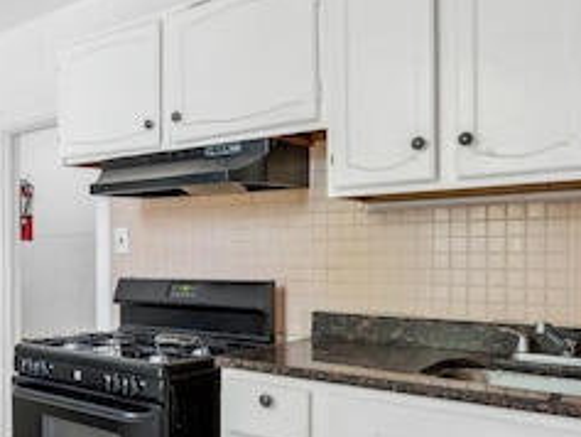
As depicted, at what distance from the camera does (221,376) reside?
6.43 feet

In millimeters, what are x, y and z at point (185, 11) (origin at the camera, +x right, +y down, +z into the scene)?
(-392, -723, 2421)

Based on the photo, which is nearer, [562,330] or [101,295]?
[562,330]

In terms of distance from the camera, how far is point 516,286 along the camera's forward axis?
7.20 ft

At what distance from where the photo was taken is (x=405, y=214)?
7.75ft

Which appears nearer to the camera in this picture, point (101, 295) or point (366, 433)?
point (366, 433)

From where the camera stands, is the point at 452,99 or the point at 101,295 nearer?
the point at 452,99

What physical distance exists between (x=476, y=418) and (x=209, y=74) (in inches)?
54.5

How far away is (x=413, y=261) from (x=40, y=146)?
305cm

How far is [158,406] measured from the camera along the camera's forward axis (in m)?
1.87

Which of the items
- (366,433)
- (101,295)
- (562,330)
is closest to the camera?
(366,433)

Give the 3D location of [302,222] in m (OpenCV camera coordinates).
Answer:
(0.02, 0.02, 2.54)

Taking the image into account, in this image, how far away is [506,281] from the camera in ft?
7.24

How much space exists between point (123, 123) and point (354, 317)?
110 cm

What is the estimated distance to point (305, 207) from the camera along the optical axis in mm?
2540

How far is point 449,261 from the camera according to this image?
7.49 ft

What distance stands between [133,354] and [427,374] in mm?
860

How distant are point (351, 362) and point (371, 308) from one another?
49 centimetres

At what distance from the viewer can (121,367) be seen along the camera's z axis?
1948 millimetres

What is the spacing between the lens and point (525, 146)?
75.1 inches

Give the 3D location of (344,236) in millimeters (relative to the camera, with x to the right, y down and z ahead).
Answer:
(157, 76, 2454)

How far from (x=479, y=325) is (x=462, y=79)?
726 millimetres

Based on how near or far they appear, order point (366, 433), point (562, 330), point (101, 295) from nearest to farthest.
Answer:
point (366, 433) < point (562, 330) < point (101, 295)
